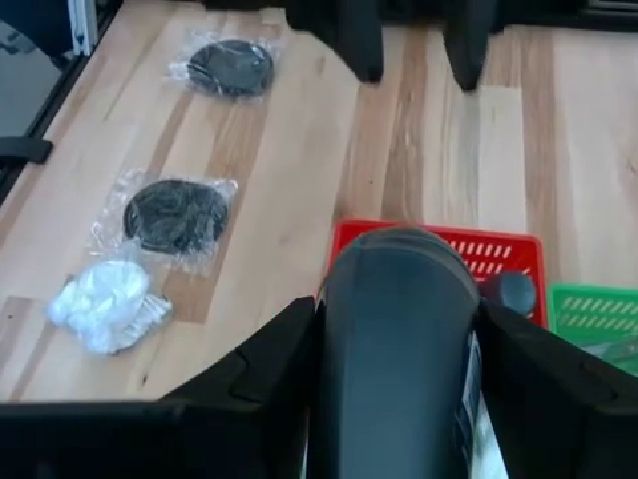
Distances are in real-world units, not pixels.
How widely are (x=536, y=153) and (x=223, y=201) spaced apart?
0.306 metres

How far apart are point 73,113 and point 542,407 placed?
1.772 ft

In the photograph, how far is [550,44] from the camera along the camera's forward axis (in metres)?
0.470

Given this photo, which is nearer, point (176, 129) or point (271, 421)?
point (271, 421)

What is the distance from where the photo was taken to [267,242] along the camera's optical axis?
39.0cm

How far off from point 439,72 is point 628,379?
46.2 cm

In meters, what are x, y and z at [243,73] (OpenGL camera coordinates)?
(-0.082, 0.182, -0.481)

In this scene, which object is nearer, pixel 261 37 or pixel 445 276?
pixel 445 276

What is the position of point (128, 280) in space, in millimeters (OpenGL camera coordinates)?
(-151, -32, -354)

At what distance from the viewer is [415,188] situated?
40.1cm

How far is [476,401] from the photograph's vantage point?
83 mm

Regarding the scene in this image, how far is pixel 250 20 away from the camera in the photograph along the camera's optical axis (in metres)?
0.533

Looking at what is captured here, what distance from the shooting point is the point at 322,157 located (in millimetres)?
427

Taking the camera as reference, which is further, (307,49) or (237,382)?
(307,49)

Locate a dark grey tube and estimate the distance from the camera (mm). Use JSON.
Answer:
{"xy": [394, 288], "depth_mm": 90}

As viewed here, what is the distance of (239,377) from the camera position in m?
0.067

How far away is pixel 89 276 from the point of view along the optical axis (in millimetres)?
358

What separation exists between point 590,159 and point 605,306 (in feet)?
0.574
